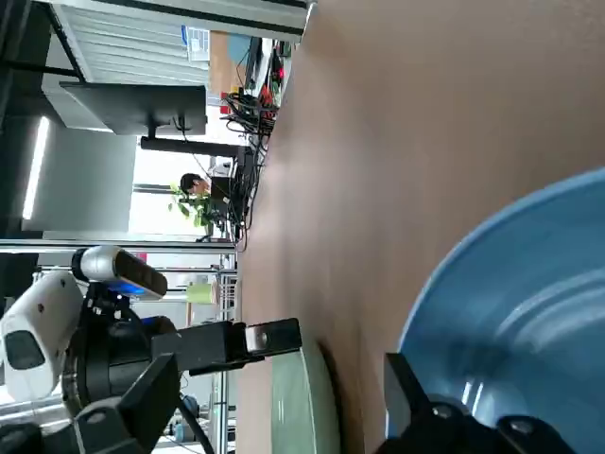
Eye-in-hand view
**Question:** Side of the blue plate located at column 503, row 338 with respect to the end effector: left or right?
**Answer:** right

